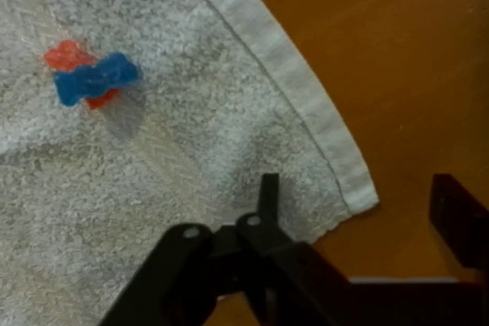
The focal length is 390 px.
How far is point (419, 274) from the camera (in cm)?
19.3
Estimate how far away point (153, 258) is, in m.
0.10
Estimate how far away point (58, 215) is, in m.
0.17
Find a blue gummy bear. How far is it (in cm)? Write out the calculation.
Position in the image: (96, 79)
Edges: (92, 66), (102, 95)
Span in the image = sqrt((102 - 92)^2 + (95 - 66)^2) = 31 px
Physical span ≈ 1.1 cm
Distance from the camera = focal length * physical span / span in the image = 390 * 1.1 / 31 = 13.8 cm
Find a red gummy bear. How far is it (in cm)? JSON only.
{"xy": [66, 55], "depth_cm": 14.5}
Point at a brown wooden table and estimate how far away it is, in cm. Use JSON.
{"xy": [411, 85], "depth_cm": 15.9}
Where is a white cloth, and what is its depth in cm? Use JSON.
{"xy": [185, 59], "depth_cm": 14.9}
